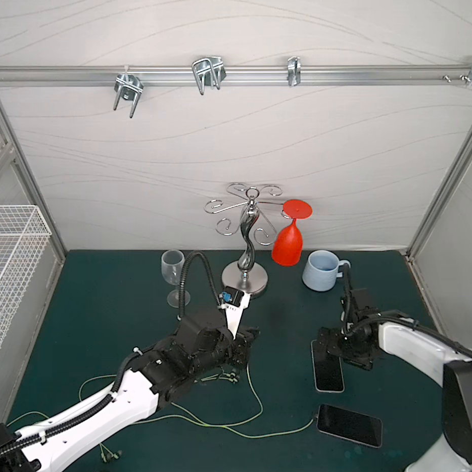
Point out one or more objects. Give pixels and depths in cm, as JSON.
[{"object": "black phone purple frame", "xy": [336, 422], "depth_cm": 106.2}, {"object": "metal hook wire loop", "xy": [206, 72], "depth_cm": 78.6}, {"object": "metal hook small", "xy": [293, 75], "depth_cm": 79.6}, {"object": "metal hook", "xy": [129, 87], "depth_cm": 81.8}, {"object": "silver glass holder stand", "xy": [246, 213], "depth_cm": 94.7}, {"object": "red plastic goblet", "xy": [288, 241], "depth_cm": 99.1}]
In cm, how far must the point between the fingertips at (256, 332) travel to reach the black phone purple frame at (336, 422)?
48.6
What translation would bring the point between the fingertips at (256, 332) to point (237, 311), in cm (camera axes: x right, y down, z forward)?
-4.3, -4.9, -9.0
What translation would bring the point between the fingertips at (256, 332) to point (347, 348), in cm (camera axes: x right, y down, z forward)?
20.6, 4.3, 4.8
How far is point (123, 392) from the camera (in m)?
0.52
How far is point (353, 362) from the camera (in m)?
0.86
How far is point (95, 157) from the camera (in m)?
1.00
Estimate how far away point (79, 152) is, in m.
0.98
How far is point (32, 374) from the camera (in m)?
0.98
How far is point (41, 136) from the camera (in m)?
0.95
